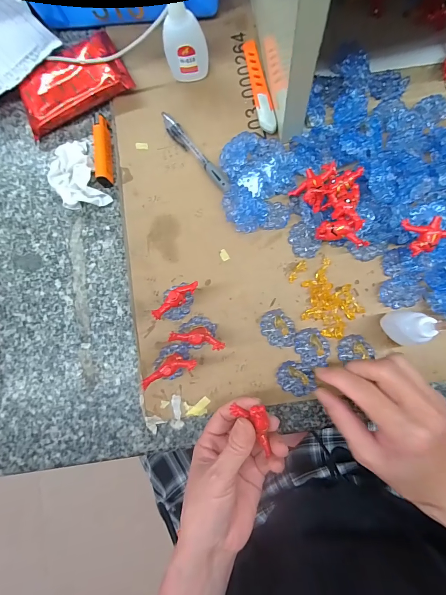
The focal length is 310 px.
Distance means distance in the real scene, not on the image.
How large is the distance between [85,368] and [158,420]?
0.098 meters

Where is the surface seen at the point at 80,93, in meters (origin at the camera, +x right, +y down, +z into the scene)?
(-0.162, -0.232, 0.356)

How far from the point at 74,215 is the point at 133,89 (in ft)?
0.538

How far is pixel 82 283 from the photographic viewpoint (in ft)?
1.155

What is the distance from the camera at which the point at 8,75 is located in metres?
0.382

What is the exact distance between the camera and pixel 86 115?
385 mm

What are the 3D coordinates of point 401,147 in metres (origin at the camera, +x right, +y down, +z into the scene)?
(0.179, -0.151, 0.314)

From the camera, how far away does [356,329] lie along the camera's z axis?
1.010 feet

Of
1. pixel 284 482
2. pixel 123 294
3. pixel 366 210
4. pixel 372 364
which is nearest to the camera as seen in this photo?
pixel 372 364

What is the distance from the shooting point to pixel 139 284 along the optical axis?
33.4 cm

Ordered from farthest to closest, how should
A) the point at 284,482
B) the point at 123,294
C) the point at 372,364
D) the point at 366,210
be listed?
the point at 284,482
the point at 123,294
the point at 366,210
the point at 372,364

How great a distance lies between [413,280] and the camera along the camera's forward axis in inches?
11.79

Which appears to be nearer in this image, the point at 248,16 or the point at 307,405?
the point at 307,405

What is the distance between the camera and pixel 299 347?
309 millimetres

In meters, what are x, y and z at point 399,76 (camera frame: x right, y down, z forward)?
(0.181, -0.227, 0.321)

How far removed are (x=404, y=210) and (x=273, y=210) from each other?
12.5cm

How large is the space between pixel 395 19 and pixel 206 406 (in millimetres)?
448

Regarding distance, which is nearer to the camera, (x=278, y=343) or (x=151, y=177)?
(x=278, y=343)

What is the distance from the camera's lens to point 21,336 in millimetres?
350

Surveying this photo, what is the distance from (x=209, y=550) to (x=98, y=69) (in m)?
0.489

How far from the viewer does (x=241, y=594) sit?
26.8 cm

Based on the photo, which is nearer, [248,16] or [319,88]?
[319,88]

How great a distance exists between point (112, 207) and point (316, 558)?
0.414 m
